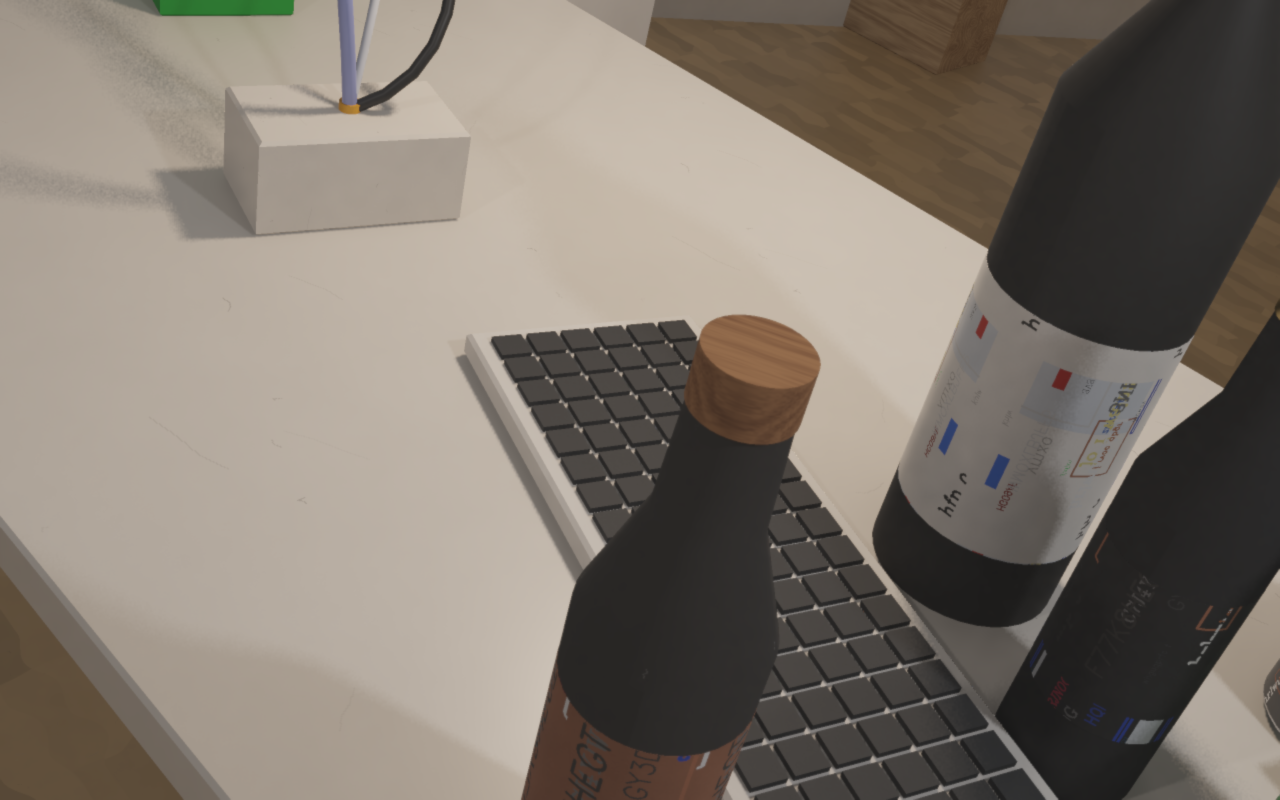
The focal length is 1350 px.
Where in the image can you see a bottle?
[682, 590]

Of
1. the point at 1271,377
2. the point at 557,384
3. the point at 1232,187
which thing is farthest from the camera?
the point at 557,384

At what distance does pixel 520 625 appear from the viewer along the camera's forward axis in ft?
1.809

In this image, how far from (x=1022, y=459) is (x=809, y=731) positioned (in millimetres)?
142

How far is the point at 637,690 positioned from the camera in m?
0.355

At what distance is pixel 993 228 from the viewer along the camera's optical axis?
2794 millimetres

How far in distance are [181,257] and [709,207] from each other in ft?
1.095

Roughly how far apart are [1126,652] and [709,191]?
481mm

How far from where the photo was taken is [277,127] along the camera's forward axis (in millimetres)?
722

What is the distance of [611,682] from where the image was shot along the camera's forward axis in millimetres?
359

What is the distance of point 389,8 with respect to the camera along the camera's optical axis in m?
1.022

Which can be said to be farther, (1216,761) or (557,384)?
(557,384)

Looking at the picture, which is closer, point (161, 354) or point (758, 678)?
point (758, 678)

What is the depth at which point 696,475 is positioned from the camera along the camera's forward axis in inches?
13.05

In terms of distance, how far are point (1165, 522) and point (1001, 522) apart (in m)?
0.114

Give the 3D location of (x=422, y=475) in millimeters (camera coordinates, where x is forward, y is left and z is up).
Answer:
(612, 99, -34)

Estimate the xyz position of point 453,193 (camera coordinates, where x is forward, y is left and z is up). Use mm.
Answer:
(782, 108, 120)

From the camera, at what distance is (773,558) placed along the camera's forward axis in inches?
23.22
